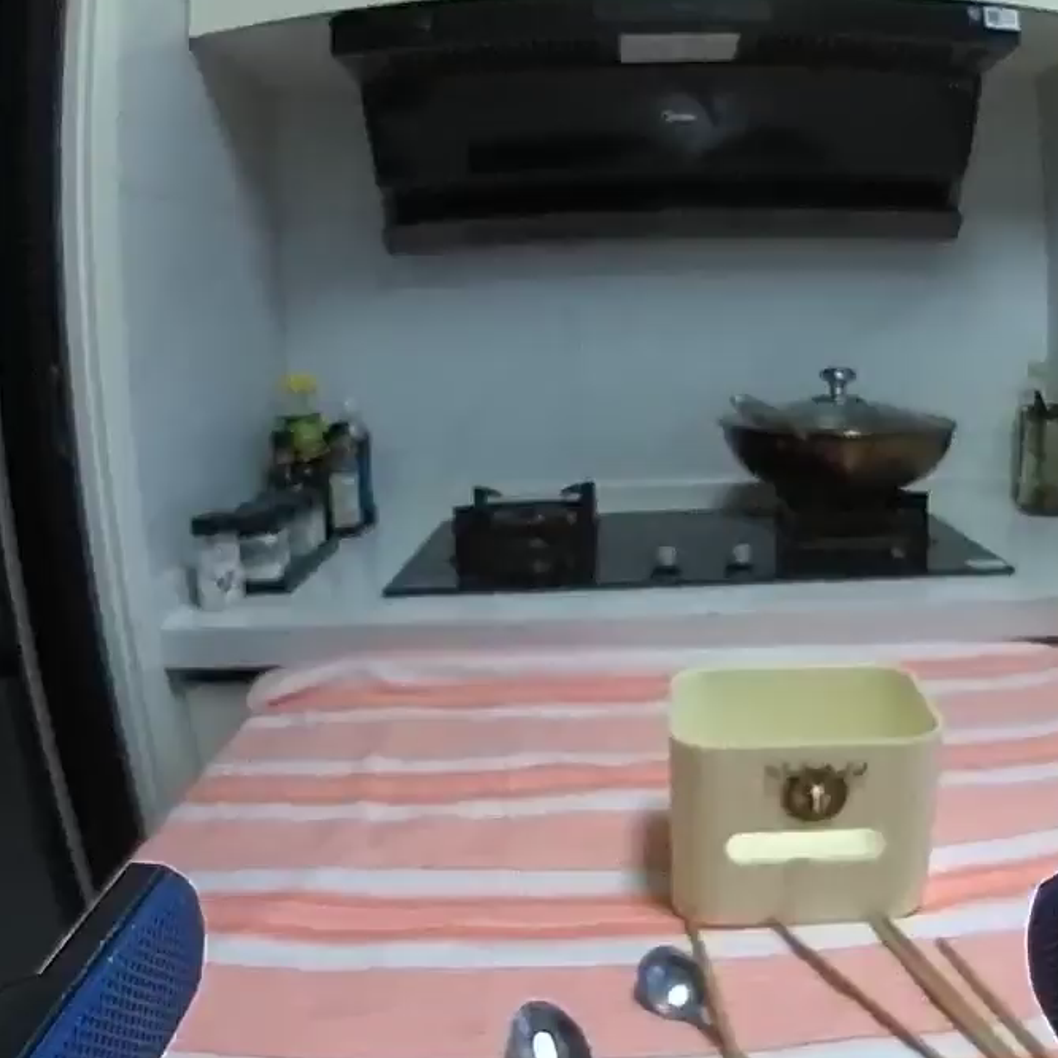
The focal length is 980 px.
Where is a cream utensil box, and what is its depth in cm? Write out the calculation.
Pixel: (801, 772)
Opposite edges: (671, 796), (937, 794)
Span in pixels = √((937 - 671)² + (796 - 794)²) = 266 px
Physical span ≈ 15.5 cm
Depth = focal length × physical span / span in pixels = 980 × 15.5 / 266 = 57.1 cm
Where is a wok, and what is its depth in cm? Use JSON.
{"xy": [828, 450], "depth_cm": 115.3}
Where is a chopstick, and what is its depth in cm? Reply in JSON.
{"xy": [783, 930], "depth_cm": 55.7}
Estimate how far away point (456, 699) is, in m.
0.94
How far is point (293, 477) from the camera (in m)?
1.38
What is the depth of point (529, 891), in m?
0.61
